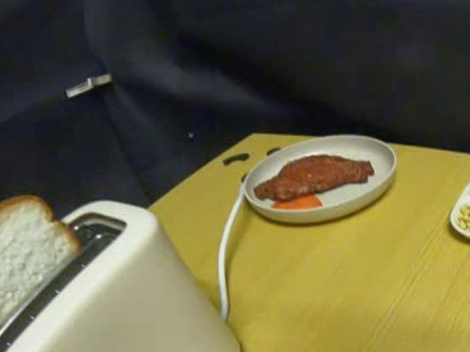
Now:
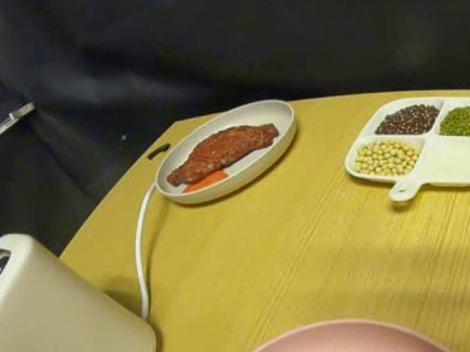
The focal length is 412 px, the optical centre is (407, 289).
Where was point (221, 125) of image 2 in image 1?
[315, 149]
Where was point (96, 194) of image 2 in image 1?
[154, 185]
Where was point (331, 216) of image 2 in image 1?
[432, 266]
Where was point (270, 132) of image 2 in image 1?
[367, 169]
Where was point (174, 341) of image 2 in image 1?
out of view
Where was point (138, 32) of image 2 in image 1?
[244, 33]
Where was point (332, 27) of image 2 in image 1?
[443, 80]
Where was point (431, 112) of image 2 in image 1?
out of view
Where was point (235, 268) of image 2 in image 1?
[330, 297]
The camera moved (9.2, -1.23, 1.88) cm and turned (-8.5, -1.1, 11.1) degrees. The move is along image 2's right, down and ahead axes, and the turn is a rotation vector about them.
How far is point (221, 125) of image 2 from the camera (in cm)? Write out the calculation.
Same point in image 1: (315, 149)
Lens distortion: too large to triangulate
Depth by eye ≈ 52.5 cm
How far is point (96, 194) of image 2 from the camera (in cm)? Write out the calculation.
Same point in image 1: (154, 185)
Lens distortion: too large to triangulate
Depth by eye ≈ 77.1 cm
